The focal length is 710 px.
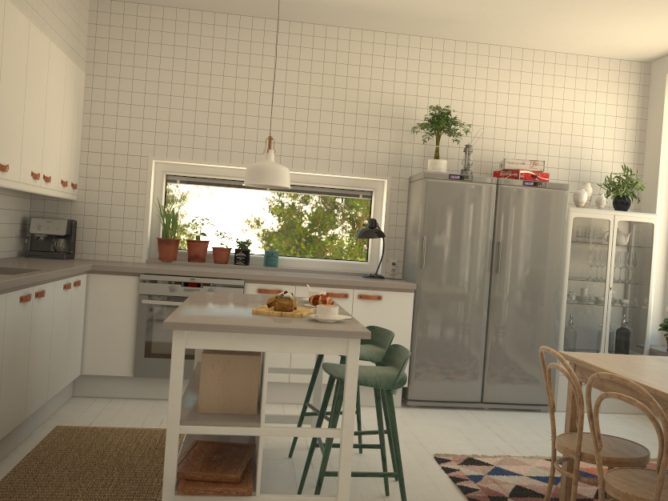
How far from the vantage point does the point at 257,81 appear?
557 centimetres

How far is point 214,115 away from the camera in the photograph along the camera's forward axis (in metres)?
5.54

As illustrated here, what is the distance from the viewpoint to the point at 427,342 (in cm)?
524

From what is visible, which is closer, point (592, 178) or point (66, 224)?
point (66, 224)

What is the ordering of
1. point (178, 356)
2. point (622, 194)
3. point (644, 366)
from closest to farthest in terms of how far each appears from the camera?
point (178, 356) → point (644, 366) → point (622, 194)

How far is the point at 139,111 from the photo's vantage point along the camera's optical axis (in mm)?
5476

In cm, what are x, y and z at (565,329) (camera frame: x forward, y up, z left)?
(543, -61, -179)

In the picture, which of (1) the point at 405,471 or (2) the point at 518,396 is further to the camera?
(2) the point at 518,396

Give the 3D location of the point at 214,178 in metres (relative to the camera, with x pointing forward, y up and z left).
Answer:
(5.72, 0.58, 0.96)

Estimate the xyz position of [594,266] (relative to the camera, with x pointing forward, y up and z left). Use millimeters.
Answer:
(5440, -128, -2023)

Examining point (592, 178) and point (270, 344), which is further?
point (592, 178)

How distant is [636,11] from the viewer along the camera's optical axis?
4731mm

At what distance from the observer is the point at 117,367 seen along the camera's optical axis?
4.96 metres

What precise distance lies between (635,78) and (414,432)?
359 centimetres

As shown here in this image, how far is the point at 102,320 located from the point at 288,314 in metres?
2.32

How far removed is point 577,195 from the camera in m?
5.42

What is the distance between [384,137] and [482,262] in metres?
1.29

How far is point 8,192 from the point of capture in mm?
4915

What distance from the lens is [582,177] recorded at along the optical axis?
5.89 metres

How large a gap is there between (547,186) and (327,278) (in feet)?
5.95

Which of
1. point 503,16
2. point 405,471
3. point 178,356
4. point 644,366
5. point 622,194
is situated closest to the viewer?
point 178,356

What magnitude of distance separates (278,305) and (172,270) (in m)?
2.01

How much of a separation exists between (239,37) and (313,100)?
0.74m
